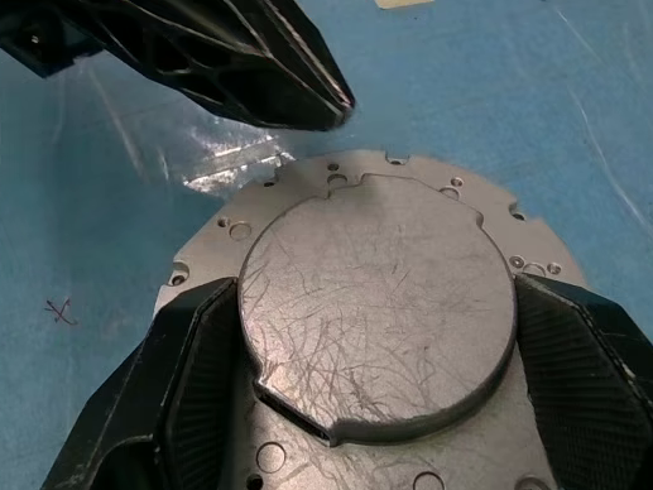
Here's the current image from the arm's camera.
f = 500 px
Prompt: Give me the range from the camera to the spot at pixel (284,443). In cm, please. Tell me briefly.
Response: Close to 8.4cm.

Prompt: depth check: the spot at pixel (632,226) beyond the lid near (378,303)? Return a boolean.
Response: true

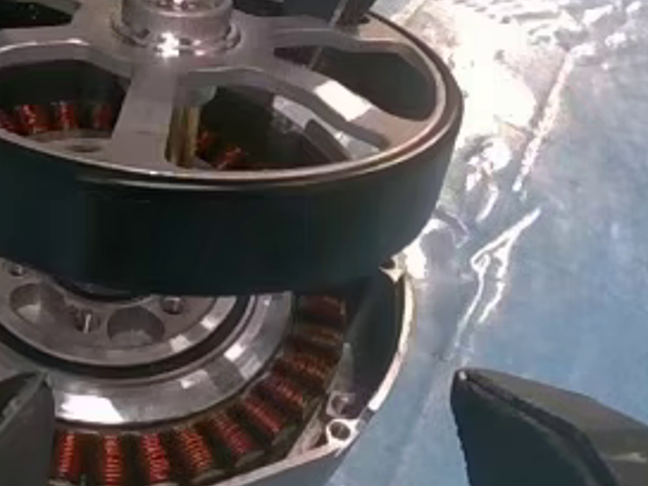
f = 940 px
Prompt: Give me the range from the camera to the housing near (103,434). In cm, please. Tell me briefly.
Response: Close to 12.3cm.

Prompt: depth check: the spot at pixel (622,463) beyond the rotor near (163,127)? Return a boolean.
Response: false

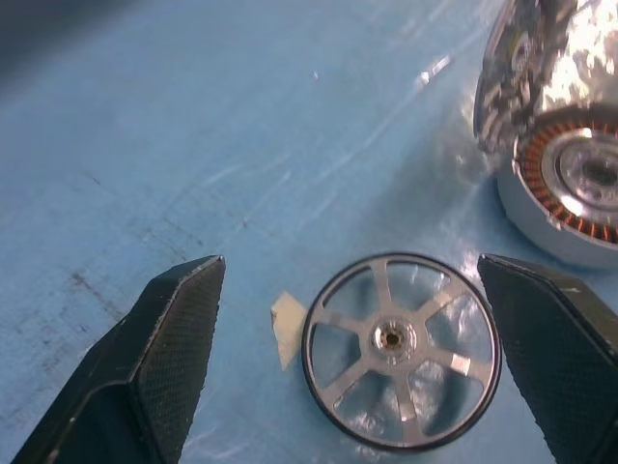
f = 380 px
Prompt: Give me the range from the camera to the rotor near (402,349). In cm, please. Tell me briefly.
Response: Close to 17.0cm.

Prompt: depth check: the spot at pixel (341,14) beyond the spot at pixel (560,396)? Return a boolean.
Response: true

